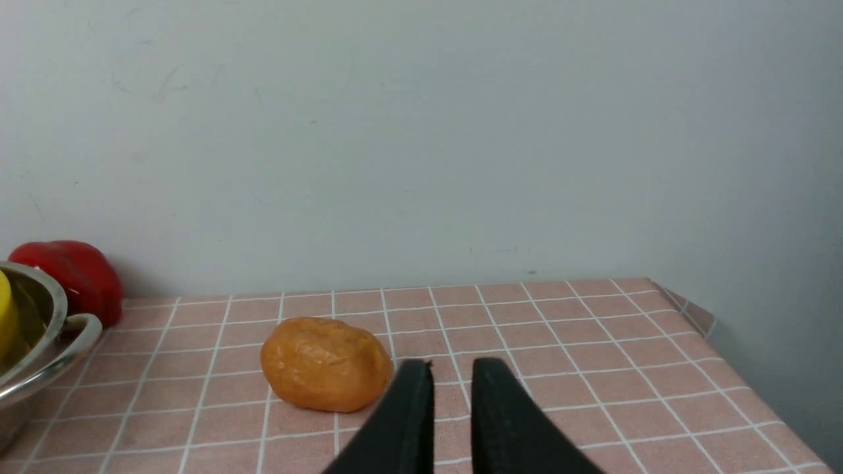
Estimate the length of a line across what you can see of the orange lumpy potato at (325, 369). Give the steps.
True size ~ 6.3 cm
Opposite edges: (319, 409), (333, 319)
Size in the image = sqrt((333 - 319)**2 + (409 - 319)**2) = 91 px
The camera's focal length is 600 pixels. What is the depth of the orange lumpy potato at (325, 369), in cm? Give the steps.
Distance = focal length * true size / size in the image = 600 * 6.3 / 91 = 41.5 cm
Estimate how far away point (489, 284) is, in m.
0.628
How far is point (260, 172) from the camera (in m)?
0.554
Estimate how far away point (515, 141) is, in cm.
56.8
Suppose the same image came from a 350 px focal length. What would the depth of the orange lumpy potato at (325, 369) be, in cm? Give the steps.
Distance = focal length * true size / size in the image = 350 * 6.3 / 91 = 24.2 cm
